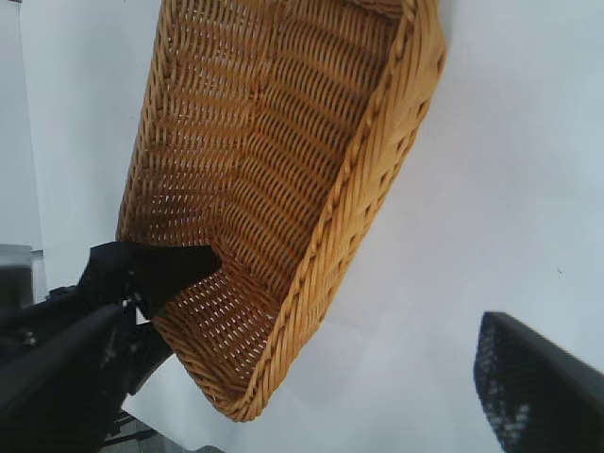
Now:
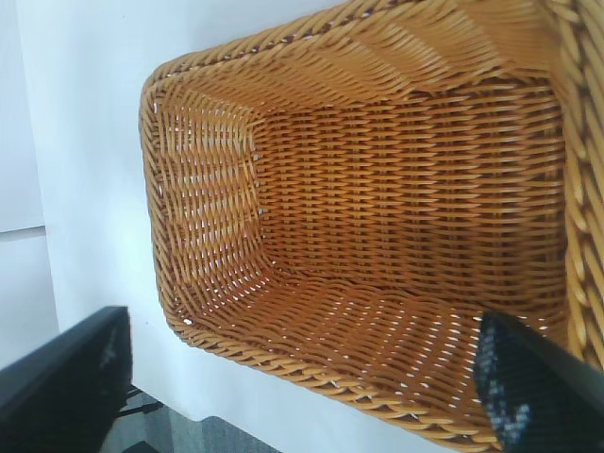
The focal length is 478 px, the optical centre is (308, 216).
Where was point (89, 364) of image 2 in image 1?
on the gripper
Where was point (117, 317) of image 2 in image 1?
on the gripper
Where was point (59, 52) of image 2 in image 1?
[63, 81]
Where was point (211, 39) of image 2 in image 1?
hidden
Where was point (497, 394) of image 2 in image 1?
on the gripper
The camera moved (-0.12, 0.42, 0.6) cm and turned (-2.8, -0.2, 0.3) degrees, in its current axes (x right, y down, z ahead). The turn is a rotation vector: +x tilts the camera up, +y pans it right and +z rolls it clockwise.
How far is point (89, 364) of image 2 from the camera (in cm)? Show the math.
Same point in image 1: it moves with the camera, so can't triangulate
Depth by eye ≈ 9.8 cm
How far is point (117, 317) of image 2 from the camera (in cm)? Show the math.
Same point in image 1: it moves with the camera, so can't triangulate
Depth by eye ≈ 11.0 cm
